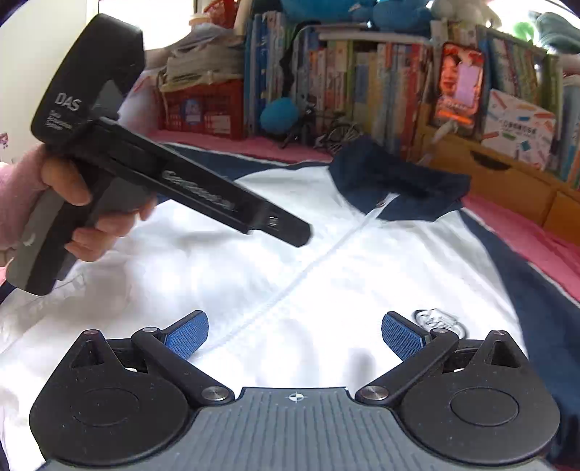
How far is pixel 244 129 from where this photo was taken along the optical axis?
1.807 feet

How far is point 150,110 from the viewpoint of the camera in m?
0.658

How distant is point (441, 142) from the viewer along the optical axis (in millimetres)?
349

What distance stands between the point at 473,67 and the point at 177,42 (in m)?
0.635

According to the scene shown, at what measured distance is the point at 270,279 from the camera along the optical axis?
8.37 inches

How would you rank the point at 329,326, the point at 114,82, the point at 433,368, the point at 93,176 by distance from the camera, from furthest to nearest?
the point at 329,326 → the point at 93,176 → the point at 114,82 → the point at 433,368

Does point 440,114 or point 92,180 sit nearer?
point 92,180

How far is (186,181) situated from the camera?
0.414ft

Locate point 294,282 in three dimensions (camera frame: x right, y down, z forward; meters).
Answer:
(-0.001, 0.026, 0.211)

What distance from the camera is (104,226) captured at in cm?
13.5

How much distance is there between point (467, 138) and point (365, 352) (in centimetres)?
36.3

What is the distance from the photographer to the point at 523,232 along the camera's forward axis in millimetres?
285

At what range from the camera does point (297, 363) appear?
0.154 meters

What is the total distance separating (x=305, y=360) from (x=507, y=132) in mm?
405

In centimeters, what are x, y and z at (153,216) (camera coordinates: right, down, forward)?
(-15.8, -3.5, 27.1)

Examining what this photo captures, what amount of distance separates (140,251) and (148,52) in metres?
0.738

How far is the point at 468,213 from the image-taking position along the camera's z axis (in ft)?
0.849

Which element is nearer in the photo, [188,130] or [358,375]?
[358,375]

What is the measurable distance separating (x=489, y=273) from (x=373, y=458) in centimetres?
23.1

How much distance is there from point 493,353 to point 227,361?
0.142 metres

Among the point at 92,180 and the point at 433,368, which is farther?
the point at 92,180

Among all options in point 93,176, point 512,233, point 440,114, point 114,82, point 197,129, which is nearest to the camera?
point 114,82

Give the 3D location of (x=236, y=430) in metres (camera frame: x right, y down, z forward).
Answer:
(-0.012, 0.036, 0.044)
